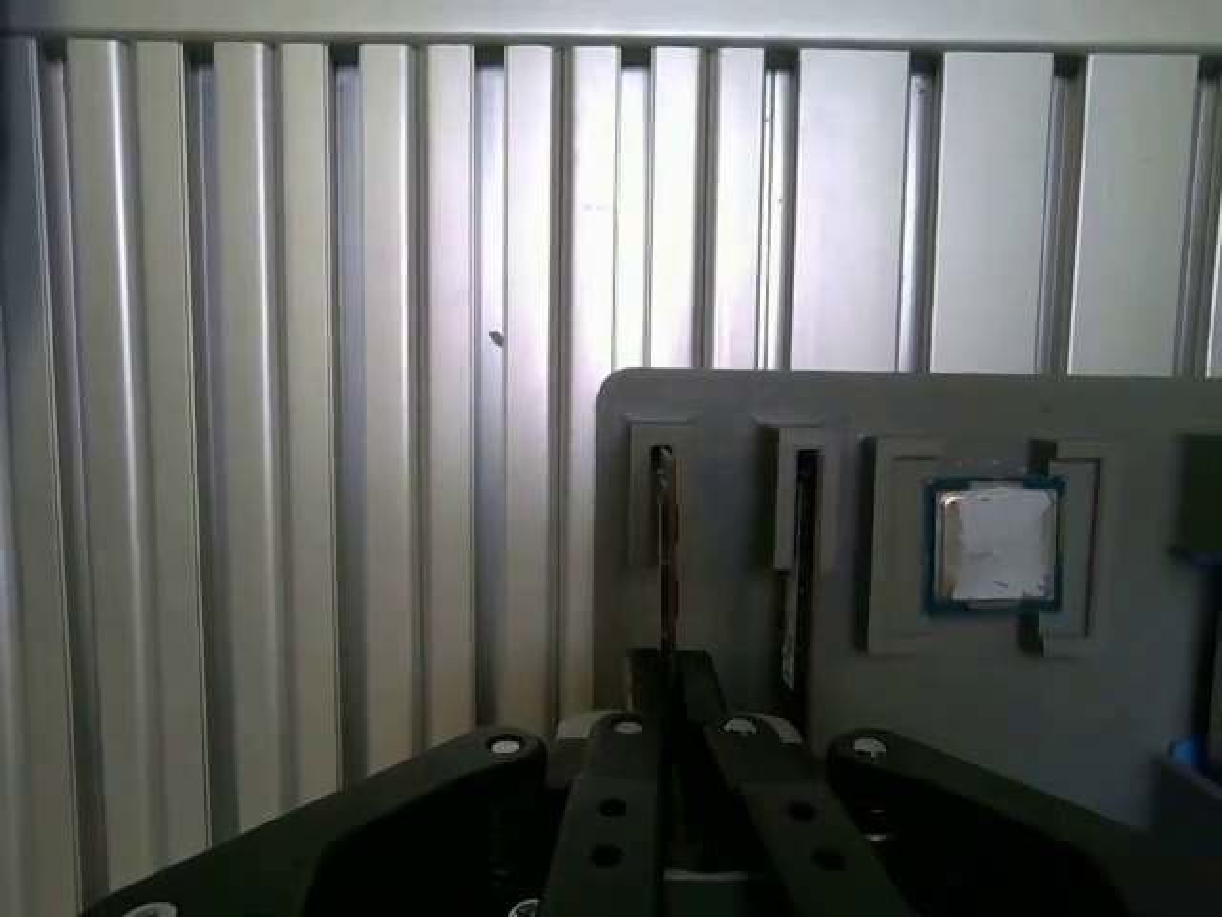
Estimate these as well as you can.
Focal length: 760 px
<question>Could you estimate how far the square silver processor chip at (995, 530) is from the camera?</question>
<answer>about 7.6 in</answer>
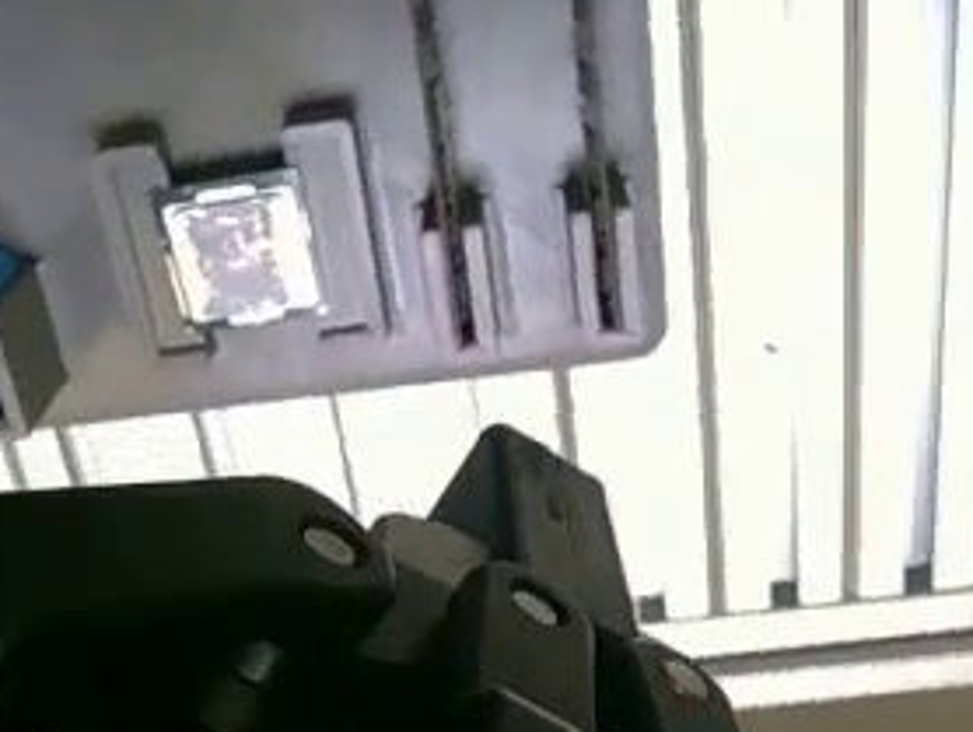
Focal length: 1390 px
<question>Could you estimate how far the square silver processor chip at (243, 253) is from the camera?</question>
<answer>about 13.4 in</answer>
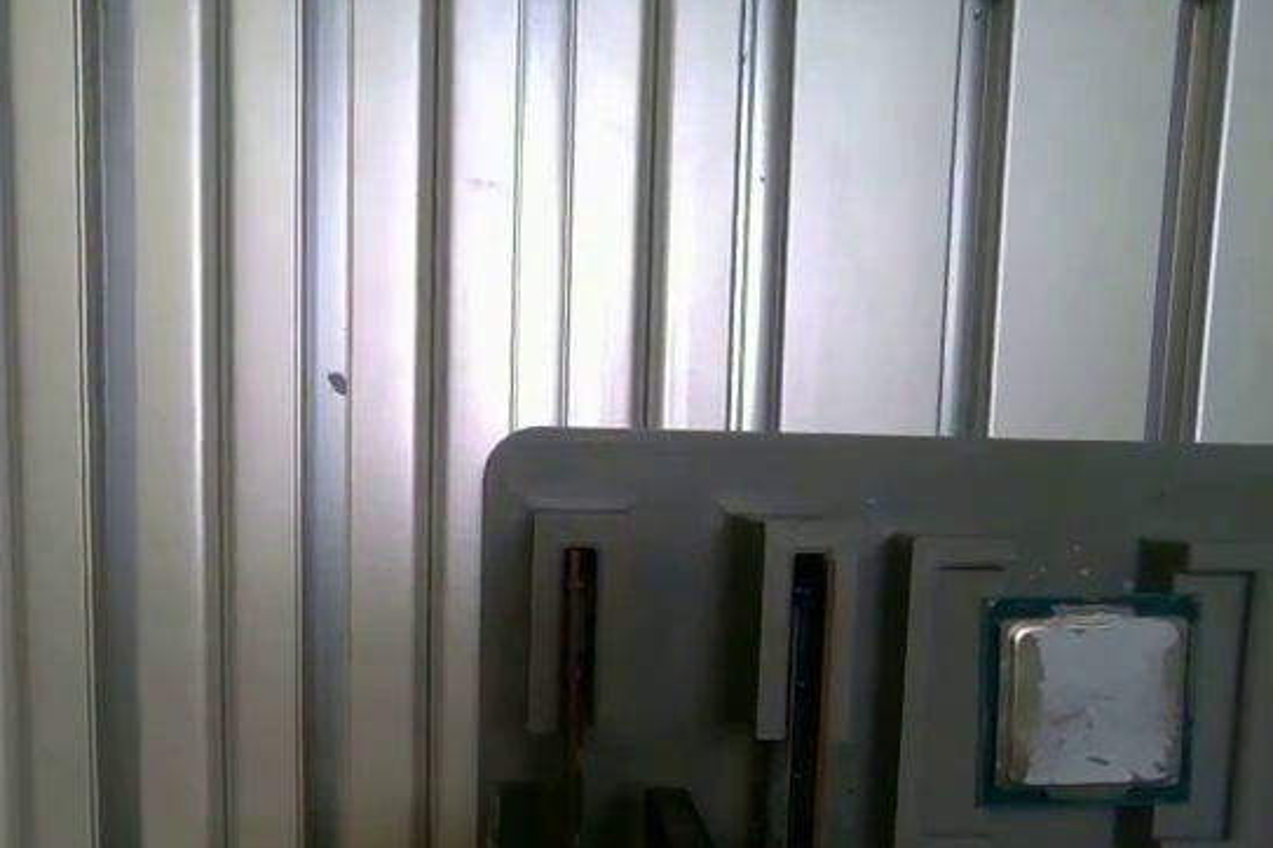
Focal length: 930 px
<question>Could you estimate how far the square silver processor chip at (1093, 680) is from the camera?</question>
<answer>about 6.1 in</answer>
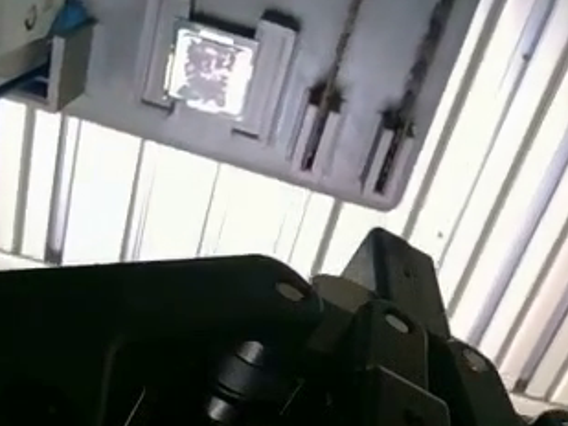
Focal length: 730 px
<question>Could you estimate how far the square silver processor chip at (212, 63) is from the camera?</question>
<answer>about 12.7 in</answer>
